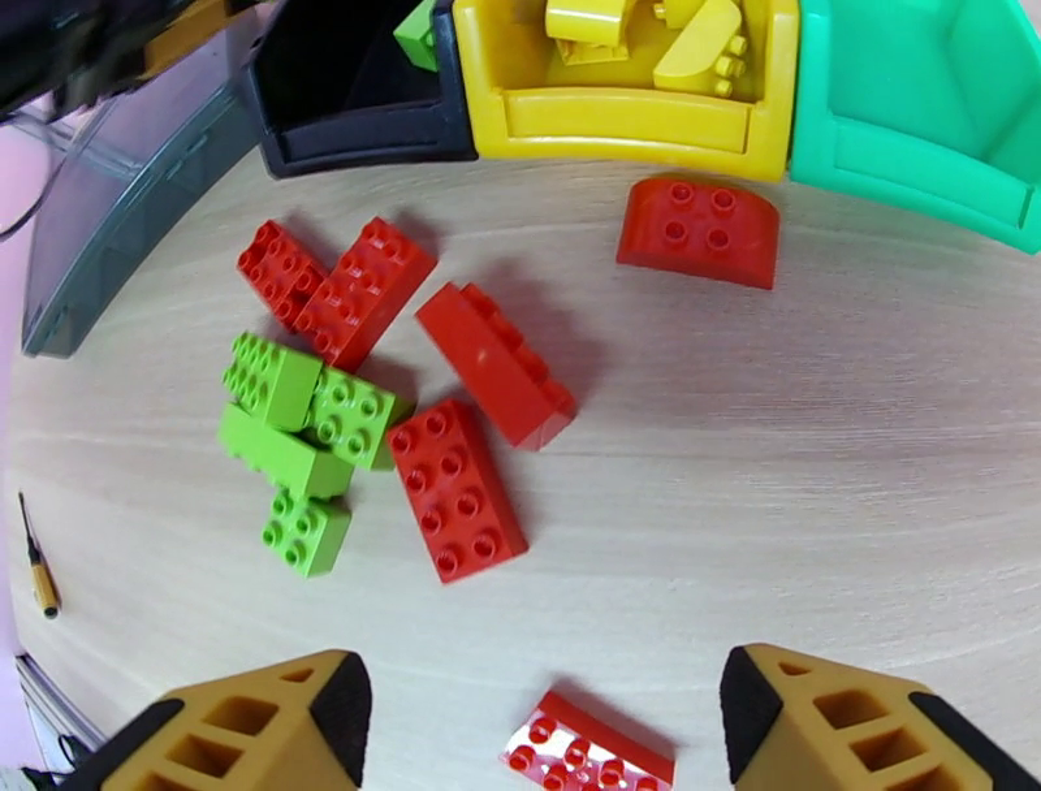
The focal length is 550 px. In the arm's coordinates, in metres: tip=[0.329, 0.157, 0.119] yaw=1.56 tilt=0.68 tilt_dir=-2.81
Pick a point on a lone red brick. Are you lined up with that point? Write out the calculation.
Lone red brick: pixel (592, 751)
Where the gripper would land if it went straight down: (622, 584)
Error right in the picture: about -0.008 m
Error up in the picture: about -0.064 m
Picture right, in the arm's axes = (cos(yaw), sin(yaw)) = (cos(1.56), sin(1.56)) = (0.011, 1.000)
Picture up, in the arm's axes = (-sin(yaw), cos(yaw)) = (-1.000, 0.011)
Move = error right * picture right + error up * picture up = -0.008 * (0.011, 1.000) + (-0.064) * (-1.000, 0.011) = (0.064, -0.009) m
Target = tip + move = (0.329, 0.157) + (0.064, -0.009) = (0.393, 0.148) m
Distance to move = sqrt(0.064^2 + (-0.009)^2) = 0.065 m
Lined up (within 0.02 m)? 0.065 >= 0.02, so no
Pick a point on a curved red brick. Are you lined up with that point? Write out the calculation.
Curved red brick: pixel (700, 232)
Where the gripper would land if it went straight down: (622, 584)
Error right in the picture: about 0.036 m
Error up in the picture: about 0.126 m
Picture right, in the arm's axes = (cos(yaw), sin(yaw)) = (cos(1.56), sin(1.56)) = (0.011, 1.000)
Picture up, in the arm's axes = (-sin(yaw), cos(yaw)) = (-1.000, 0.011)
Move = error right * picture right + error up * picture up = 0.036 * (0.011, 1.000) + 0.126 * (-1.000, 0.011) = (-0.126, 0.037) m
Target = tip + move = (0.329, 0.157) + (-0.126, 0.037) = (0.203, 0.194) m
Distance to move = sqrt((-0.126)^2 + 0.037^2) = 0.131 m
Lined up (within 0.02 m)? 0.131 >= 0.02, so no
